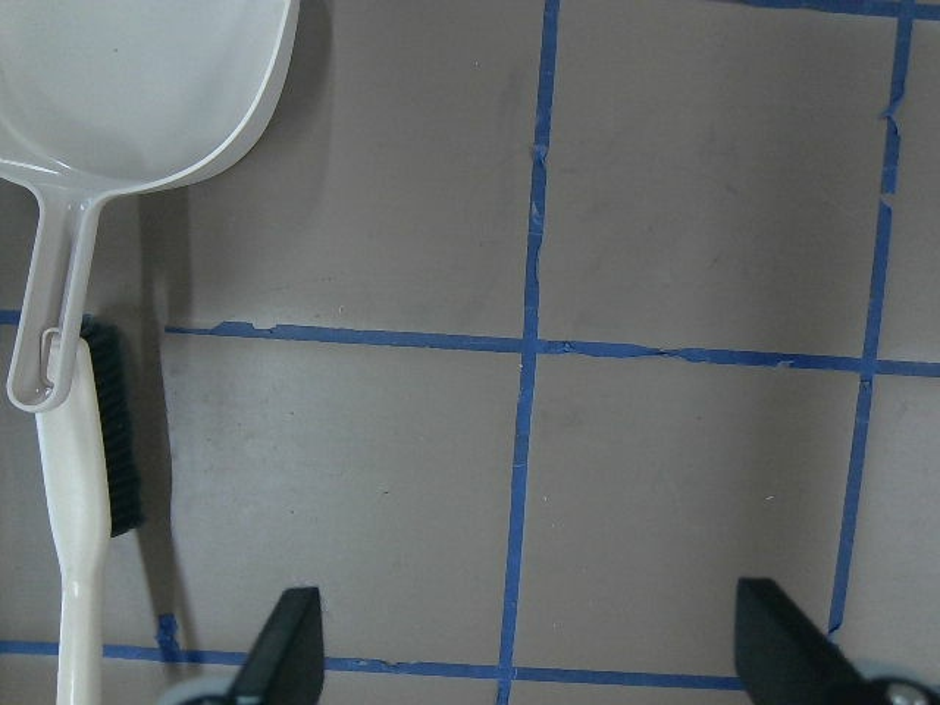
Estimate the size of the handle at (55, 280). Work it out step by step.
Real size ≈ 12.9 cm
Edges: (32, 412), (72, 191)
Apparent size = sqrt((72 - 32)^2 + (412 - 191)^2) = 225 px
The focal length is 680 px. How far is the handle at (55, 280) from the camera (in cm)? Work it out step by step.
Distance = focal length * real size / apparent size = 680 * 12.9 / 225 = 39.0 cm
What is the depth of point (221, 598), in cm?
48.9
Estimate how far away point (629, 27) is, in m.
0.445
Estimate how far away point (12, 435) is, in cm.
47.3
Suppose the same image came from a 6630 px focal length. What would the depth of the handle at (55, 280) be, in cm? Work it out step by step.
Distance = focal length * real size / apparent size = 6630 * 12.9 / 225 = 380.1 cm
